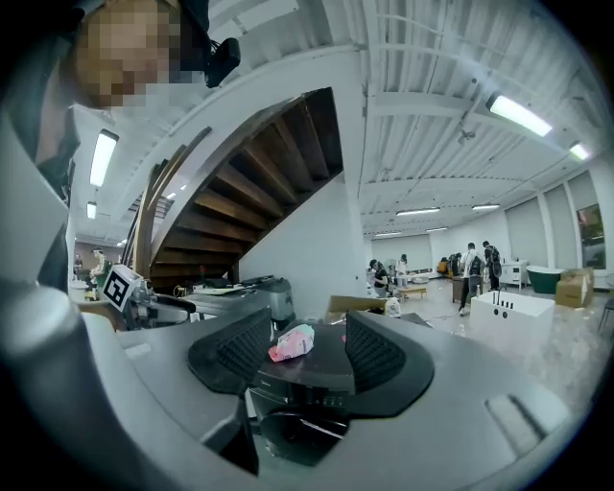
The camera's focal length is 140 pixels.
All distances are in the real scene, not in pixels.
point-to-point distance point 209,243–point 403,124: 2.53 metres.
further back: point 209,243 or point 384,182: Point 384,182.
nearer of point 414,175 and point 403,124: Point 403,124.
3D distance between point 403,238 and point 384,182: 3.05 metres.
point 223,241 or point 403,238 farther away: Point 403,238.
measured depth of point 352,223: 1.88 metres.
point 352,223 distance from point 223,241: 1.71 metres.
